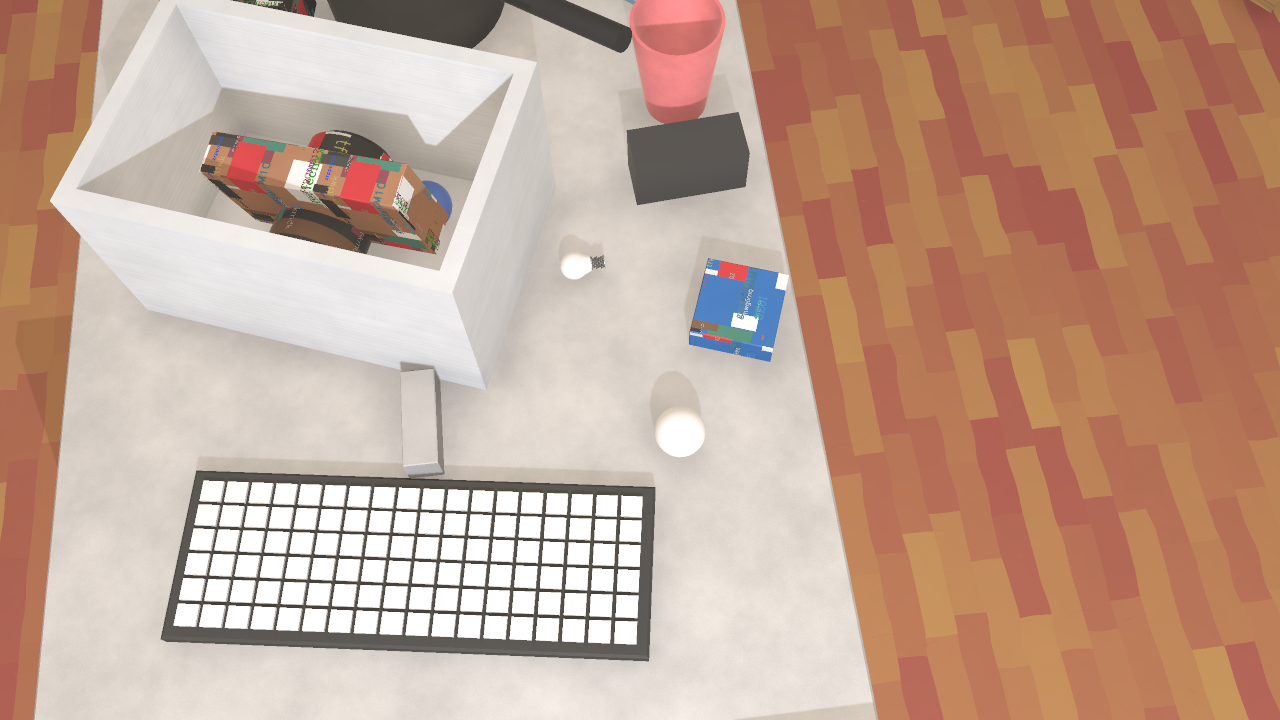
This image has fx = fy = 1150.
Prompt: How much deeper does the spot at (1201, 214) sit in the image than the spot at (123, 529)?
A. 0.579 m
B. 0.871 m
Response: B.

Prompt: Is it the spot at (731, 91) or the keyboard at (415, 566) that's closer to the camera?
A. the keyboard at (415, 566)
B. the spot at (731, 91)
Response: A.

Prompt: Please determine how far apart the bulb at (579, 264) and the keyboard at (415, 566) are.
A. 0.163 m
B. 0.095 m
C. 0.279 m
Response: C.

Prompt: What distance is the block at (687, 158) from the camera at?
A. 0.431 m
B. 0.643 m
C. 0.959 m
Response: C.

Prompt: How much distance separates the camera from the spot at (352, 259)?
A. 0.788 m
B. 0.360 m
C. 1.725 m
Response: A.

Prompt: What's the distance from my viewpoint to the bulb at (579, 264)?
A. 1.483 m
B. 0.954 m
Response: B.

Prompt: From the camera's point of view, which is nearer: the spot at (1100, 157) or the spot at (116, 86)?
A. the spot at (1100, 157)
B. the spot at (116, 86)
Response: B.

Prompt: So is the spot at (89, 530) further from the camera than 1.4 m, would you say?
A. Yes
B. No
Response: B.

